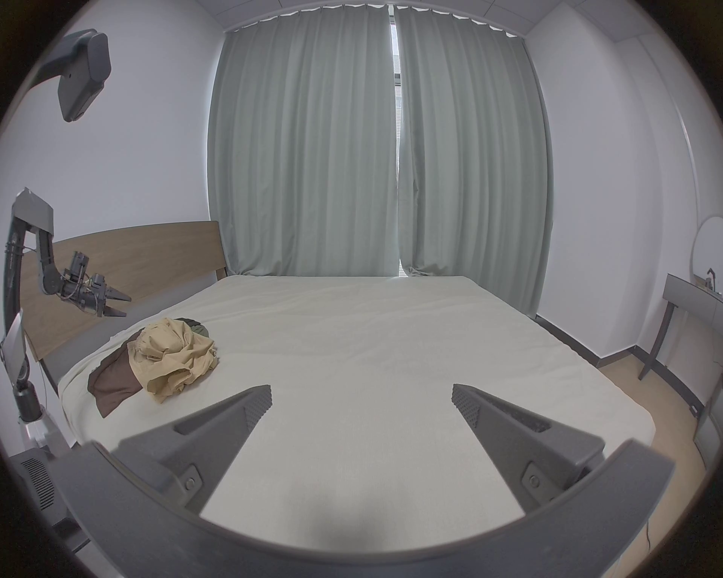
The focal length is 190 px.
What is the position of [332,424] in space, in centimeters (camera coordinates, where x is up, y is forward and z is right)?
(-27.0, 34.3, -5.9)

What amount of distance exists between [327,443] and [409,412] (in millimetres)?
177

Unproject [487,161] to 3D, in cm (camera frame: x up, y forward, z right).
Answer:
(96.3, 114.2, 94.7)

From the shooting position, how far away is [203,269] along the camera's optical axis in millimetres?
1195

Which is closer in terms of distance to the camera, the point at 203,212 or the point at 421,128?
the point at 421,128

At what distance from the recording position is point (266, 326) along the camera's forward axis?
0.72 m

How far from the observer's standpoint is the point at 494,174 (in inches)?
45.44

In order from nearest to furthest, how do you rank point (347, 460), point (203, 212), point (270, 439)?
point (347, 460)
point (270, 439)
point (203, 212)

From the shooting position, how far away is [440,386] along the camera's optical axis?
17.01 inches

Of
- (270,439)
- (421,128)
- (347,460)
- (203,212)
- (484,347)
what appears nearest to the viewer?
(347,460)

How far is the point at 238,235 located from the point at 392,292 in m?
1.28

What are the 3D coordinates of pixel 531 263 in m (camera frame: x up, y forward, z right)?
(0.222, 1.329, 1.439)

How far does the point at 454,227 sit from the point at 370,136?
889mm

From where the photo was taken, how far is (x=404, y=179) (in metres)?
1.23

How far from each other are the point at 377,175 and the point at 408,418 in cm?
137.8

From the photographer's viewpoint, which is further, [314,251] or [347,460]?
[314,251]

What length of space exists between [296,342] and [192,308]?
0.72m

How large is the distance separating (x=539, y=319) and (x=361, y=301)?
1696 mm

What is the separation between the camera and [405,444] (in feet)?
0.97

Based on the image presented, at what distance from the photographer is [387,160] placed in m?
1.20

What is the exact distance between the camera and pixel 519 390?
1.235 feet

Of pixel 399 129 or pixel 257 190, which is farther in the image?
pixel 257 190

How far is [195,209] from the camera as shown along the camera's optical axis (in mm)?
1159
